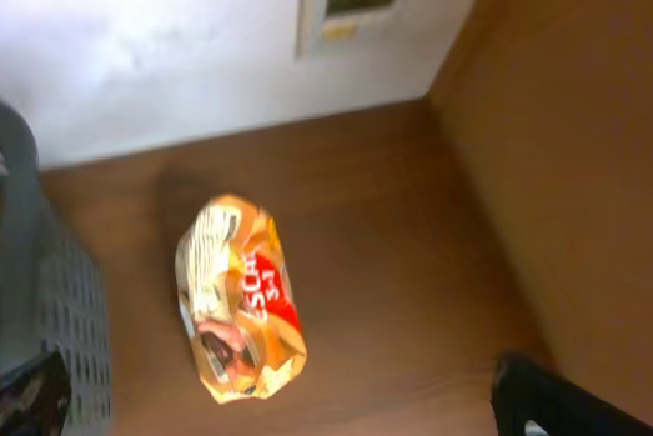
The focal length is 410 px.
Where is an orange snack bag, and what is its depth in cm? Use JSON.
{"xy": [235, 294], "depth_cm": 38.4}
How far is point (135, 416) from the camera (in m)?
0.459
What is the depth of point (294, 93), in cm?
57.3
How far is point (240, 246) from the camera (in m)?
0.391
